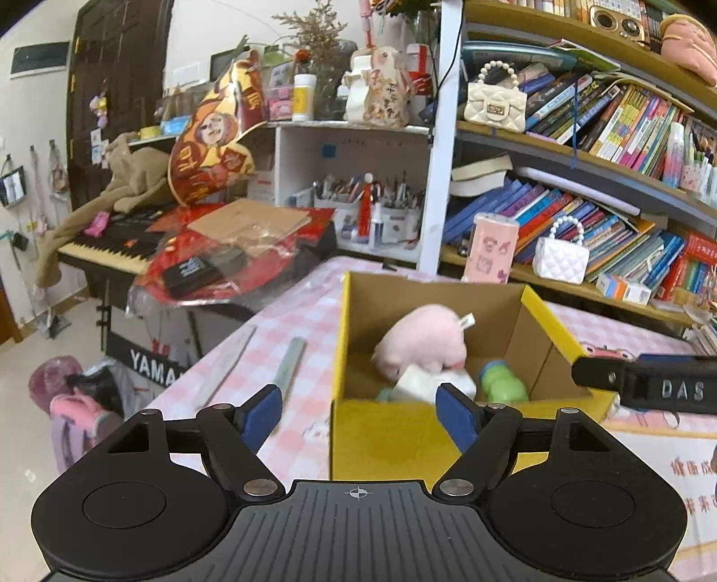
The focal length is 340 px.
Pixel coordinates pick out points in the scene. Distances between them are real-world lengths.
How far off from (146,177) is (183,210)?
0.25 meters

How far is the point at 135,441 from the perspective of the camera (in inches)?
2.93

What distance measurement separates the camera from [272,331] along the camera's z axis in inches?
18.78

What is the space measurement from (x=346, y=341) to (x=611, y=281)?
0.65 m

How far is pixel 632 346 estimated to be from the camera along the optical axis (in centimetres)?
50.4

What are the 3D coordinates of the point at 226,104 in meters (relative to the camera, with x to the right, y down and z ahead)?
(-0.338, -0.515, 0.681)

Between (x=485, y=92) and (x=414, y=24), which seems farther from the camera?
(x=414, y=24)

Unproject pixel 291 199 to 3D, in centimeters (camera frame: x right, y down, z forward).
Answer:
(-18.6, -29.1, 84.9)

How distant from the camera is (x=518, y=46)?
457 mm

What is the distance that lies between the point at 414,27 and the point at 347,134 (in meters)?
0.39

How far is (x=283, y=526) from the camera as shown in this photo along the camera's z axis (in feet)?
0.16

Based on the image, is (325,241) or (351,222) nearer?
(325,241)

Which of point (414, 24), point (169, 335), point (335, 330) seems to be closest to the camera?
point (335, 330)

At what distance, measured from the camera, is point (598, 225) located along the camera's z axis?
605 mm

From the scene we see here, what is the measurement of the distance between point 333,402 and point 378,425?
0.119 feet

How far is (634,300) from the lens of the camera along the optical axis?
0.59 metres

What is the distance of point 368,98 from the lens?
0.55 metres

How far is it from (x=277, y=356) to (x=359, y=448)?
228 mm

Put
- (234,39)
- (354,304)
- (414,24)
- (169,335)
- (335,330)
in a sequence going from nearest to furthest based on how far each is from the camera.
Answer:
(354,304)
(335,330)
(414,24)
(234,39)
(169,335)

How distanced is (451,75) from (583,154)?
30.3 cm

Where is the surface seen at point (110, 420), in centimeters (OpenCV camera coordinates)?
(-71.8, 31.9, 72.5)

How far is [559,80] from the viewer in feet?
1.61

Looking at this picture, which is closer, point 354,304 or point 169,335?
point 354,304
